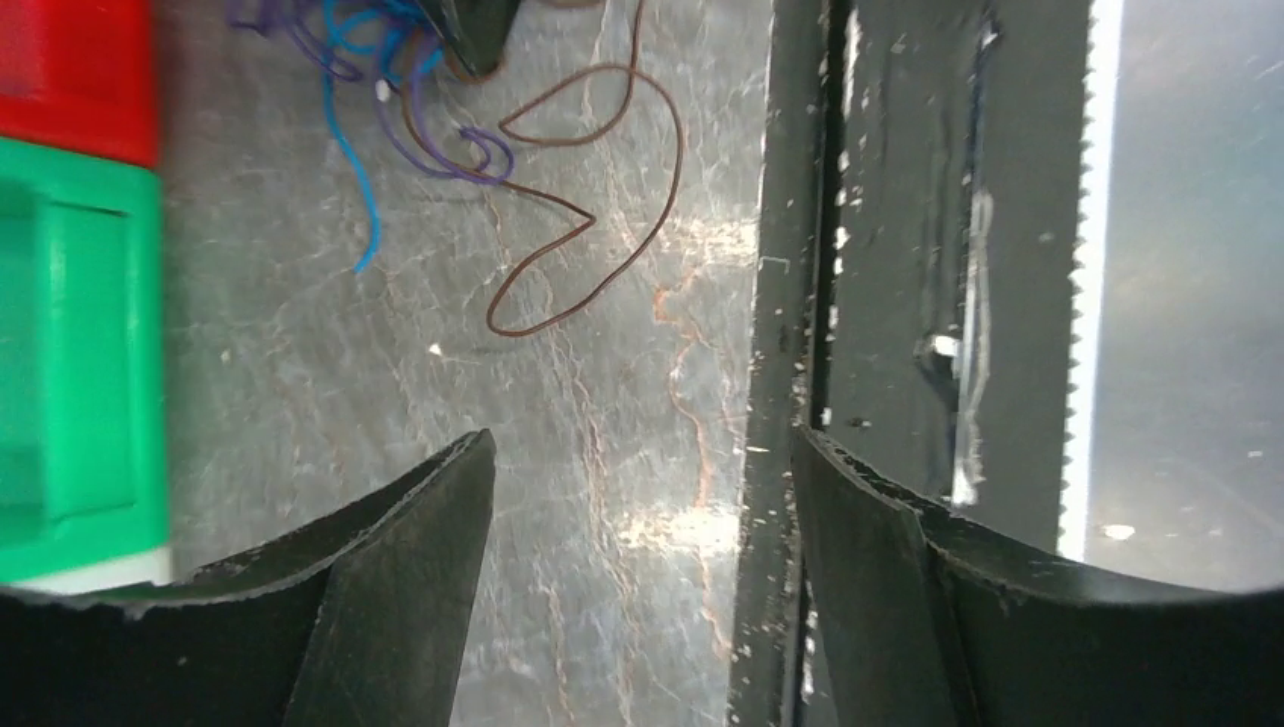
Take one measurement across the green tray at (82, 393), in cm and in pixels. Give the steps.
Actual size ~ 11.9 cm
Edge pixels: (84, 156), (84, 565)
Size in the image = 565 - 156 = 409 px
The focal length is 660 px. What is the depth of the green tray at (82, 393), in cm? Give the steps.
Distance from the camera = focal length * actual size / size in the image = 660 * 11.9 / 409 = 19.2 cm
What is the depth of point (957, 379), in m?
0.280
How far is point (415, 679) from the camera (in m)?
0.098
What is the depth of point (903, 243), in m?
0.278
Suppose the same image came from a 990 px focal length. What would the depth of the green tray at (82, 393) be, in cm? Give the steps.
Distance from the camera = focal length * actual size / size in the image = 990 * 11.9 / 409 = 28.8 cm
